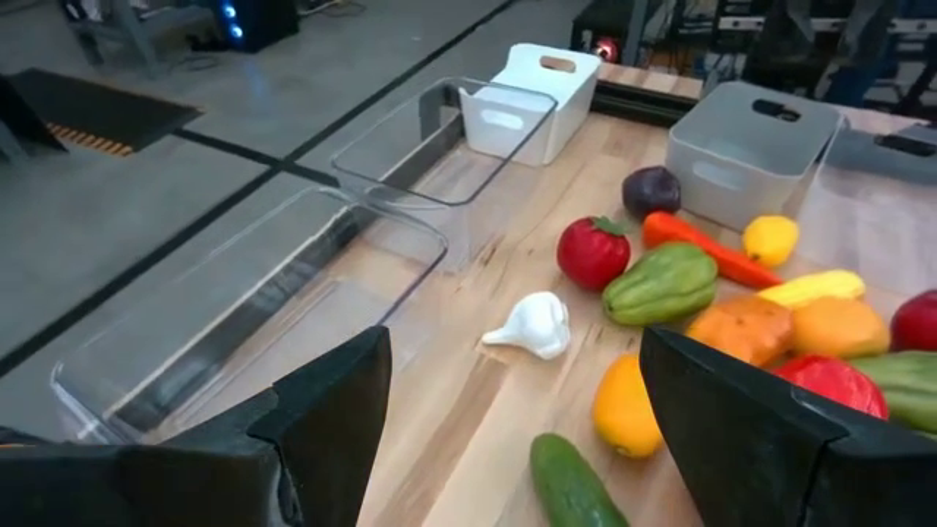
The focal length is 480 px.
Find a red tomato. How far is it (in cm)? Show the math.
Location: (593, 248)
Opposite edges: (568, 276), (618, 225)
Apparent span = sqrt((618 - 568)**2 + (276 - 225)**2) = 71 px
Physical span ~ 6.6 cm
Distance from the camera = focal length * physical span / apparent span = 480 * 6.6 / 71 = 44.6 cm
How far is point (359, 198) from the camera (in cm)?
41.8
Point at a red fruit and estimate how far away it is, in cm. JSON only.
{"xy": [915, 315], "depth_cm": 38.0}
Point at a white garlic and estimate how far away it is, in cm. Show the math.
Location: (535, 330)
Opposite edges: (511, 310), (555, 356)
Apparent span = sqrt((555 - 511)**2 + (356 - 310)**2) = 64 px
Physical span ~ 5.1 cm
Distance from the camera = focal length * physical span / apparent span = 480 * 5.1 / 64 = 38.2 cm
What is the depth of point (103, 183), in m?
2.109
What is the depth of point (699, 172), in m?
0.497
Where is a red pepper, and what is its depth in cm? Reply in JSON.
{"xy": [824, 375], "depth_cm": 32.5}
